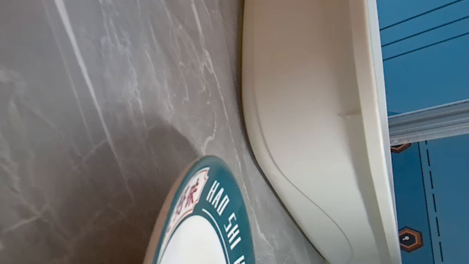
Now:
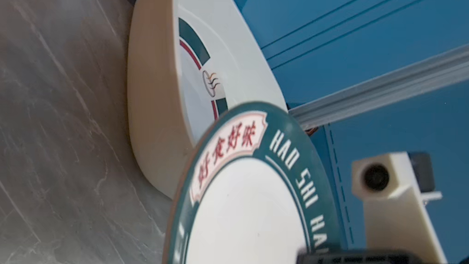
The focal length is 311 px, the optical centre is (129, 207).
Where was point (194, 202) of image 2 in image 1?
moved
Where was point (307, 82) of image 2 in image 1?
[414, 86]
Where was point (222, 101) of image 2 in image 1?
hidden
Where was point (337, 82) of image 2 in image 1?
[452, 90]
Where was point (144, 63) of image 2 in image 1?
out of view
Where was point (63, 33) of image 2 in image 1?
out of view
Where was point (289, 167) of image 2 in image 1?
moved
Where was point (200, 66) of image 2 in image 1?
hidden
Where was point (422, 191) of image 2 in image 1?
moved
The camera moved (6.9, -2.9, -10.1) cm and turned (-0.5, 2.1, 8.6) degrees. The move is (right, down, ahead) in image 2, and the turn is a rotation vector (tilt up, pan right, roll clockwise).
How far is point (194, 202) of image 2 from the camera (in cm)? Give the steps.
Same point in image 1: it moved, so can't triangulate
Depth by eye: about 13.6 cm
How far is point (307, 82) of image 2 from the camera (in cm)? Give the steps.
Same point in image 1: (414, 86)
Lens distortion: small, but non-square pixels can throw off triangulation
Depth by eye: about 67.3 cm
